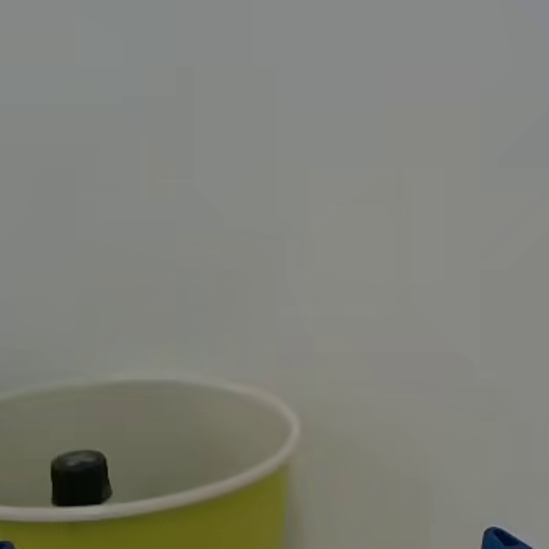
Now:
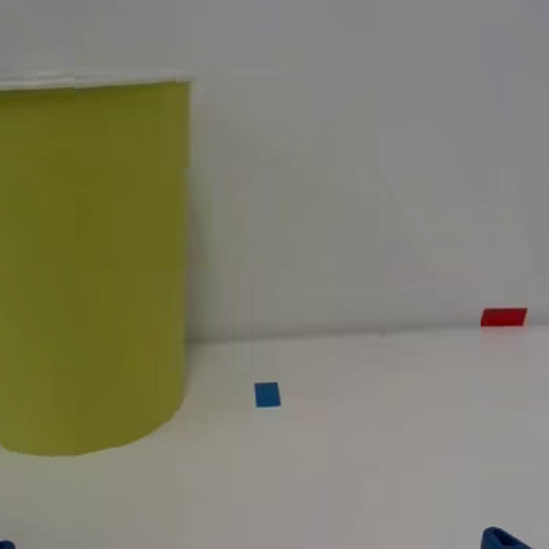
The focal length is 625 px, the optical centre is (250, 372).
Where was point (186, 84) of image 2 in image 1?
[283, 460]
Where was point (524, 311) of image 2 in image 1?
out of view
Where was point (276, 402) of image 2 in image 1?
out of view
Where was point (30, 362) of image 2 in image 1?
out of view
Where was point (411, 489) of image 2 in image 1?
out of view
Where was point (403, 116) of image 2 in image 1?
[547, 436]
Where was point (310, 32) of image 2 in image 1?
[435, 346]
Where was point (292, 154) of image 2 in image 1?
[408, 471]
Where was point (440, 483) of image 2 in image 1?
out of view
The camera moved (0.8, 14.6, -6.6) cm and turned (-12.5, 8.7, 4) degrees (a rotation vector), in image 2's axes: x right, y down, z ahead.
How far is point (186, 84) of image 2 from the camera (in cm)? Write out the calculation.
Match in image 1: (283, 460)
Lens distortion: small
Corrected for the turn = (283, 460) rotated by (12.5, -8.7, -4) degrees = (189, 324)
Shift in y = 324 - 84 = 240 px
Pixels from centre = 324 - 372 = -48 px
Depth = (focal length * move down - pixels from centre * move ahead) / shift = (625 * 14.6 - (-48) * (-6.6)) / 240 = (9125 - 316.8) / 240 = 8808.2 / 240 = 36.7 cm
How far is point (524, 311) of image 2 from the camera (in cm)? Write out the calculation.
Match in image 1: out of view, so can't triangulate
Depth by eye: about 60.0 cm
